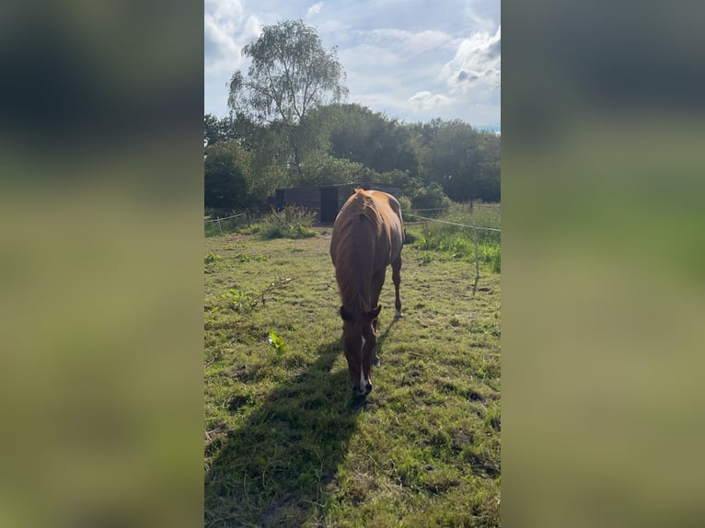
By my estimate, the horse seen at [365, 274] is 2.9 m from the camera.
